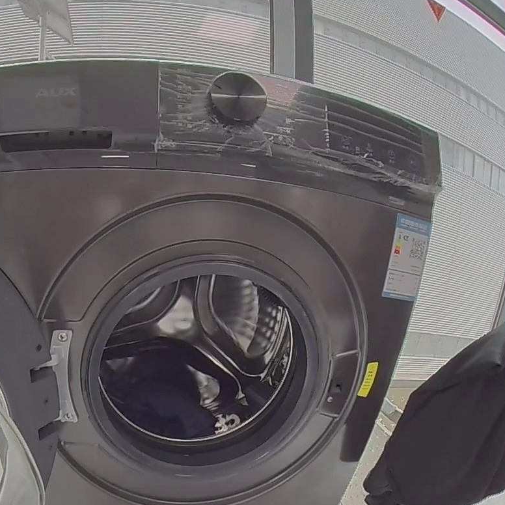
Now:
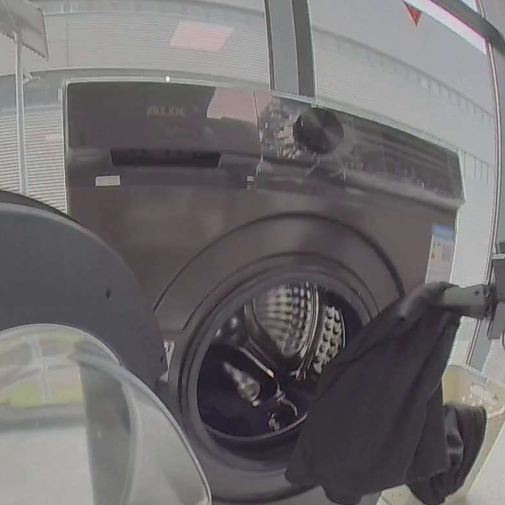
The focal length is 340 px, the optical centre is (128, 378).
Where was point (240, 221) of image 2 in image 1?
[139, 204]
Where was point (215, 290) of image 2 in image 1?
[114, 278]
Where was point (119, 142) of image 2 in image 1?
[11, 126]
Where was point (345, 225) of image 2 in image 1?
[274, 209]
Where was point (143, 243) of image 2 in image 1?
[35, 229]
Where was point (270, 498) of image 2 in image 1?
[202, 504]
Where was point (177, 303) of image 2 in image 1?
[74, 291]
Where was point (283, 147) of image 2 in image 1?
[189, 121]
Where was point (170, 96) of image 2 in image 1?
[62, 76]
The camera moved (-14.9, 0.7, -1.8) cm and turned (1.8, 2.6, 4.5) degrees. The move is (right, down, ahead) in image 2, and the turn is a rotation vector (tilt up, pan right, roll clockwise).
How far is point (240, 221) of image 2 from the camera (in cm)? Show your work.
Same point in image 1: (139, 204)
Lens distortion: too large to triangulate
Depth ~ 36.8 cm
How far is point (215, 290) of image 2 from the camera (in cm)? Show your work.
Same point in image 1: (114, 278)
Lens distortion: small
Corrected for the turn = (114, 278) rotated by (-1.8, -2.6, -4.5) degrees = (91, 291)
Disparity in x = 91 - 215 = -124 px
Pixels from centre = 91 - 128 = -37 px
Depth = (focal length * move right - pixels from centre * move ahead) / disparity = (340 * (-14.9) - (-37) * (-1.8)) / (-124) = (-5066 - 66.6) / (-124) = -5132.6 / (-124) = 41.4 cm
